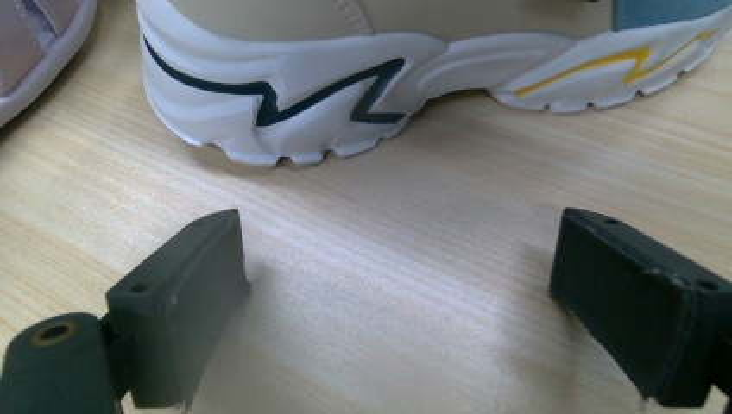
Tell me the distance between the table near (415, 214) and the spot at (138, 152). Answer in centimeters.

9.2cm

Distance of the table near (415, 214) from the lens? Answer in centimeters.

11.1cm

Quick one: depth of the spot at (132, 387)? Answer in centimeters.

6.1cm

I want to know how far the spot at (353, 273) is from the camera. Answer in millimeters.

103mm

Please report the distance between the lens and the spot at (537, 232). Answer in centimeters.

10.8cm

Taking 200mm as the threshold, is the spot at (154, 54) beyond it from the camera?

No

